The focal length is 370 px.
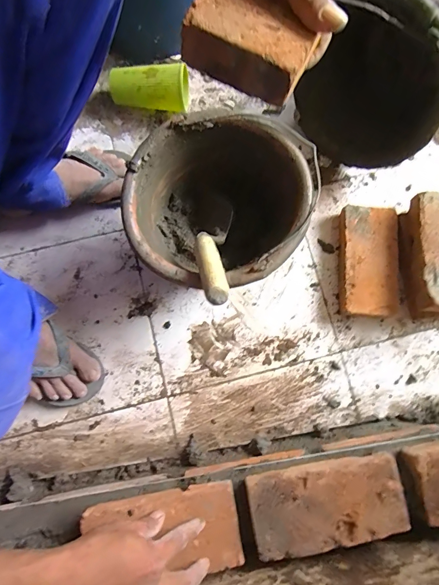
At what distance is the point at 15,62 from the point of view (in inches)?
13.80

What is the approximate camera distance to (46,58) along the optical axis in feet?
1.172

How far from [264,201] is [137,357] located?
33.8cm

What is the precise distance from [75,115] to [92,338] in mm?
340

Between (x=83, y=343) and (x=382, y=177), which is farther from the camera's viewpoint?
(x=382, y=177)

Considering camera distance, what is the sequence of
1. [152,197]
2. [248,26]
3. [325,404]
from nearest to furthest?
[248,26] < [152,197] < [325,404]

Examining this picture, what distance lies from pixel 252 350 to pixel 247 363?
2.3 centimetres

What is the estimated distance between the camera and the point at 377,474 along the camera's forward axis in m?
0.462

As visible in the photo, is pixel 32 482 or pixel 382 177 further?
pixel 382 177

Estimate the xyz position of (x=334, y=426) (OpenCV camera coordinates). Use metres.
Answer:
(0.189, 0.221, 0.602)

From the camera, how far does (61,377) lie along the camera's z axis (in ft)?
1.875

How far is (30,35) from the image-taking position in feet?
1.099

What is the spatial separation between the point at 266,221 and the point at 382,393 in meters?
0.347

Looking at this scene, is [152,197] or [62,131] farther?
[152,197]

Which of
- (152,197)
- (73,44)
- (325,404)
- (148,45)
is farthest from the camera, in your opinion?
(148,45)

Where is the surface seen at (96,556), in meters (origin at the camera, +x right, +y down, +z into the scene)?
(-0.117, 0.252, 0.348)

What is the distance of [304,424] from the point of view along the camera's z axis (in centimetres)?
59.8

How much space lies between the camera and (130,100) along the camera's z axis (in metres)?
0.656

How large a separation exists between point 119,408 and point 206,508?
224mm

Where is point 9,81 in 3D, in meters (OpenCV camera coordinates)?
(-0.208, -0.210, 0.363)

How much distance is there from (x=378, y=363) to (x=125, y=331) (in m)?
0.432

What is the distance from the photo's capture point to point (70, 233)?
0.647 m

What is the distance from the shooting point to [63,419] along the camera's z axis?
1.950 feet
